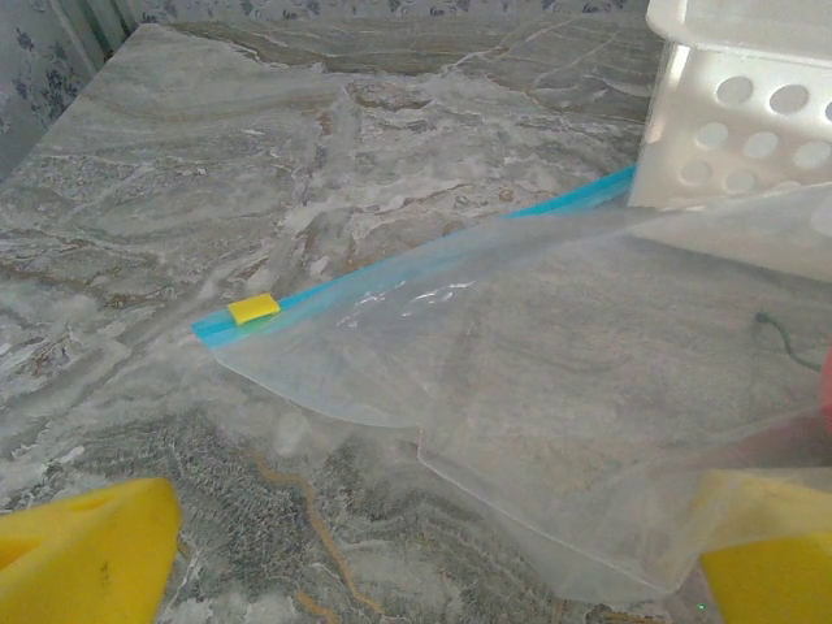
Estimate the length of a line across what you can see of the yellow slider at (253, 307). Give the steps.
True size ≈ 1.8 cm
Edge pixels: (232, 315), (276, 300)
Apparent size = √((276 - 232)² + (315 - 300)²) = 46 px
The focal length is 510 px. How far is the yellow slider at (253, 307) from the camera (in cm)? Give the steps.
Distance = focal length · true size / apparent size = 510 · 1.8 / 46 = 20.0 cm
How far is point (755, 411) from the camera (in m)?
0.167
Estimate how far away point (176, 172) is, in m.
0.260
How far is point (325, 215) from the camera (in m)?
0.235
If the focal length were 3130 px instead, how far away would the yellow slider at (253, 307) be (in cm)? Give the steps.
Distance = focal length · true size / apparent size = 3130 · 1.8 / 46 = 122.5 cm
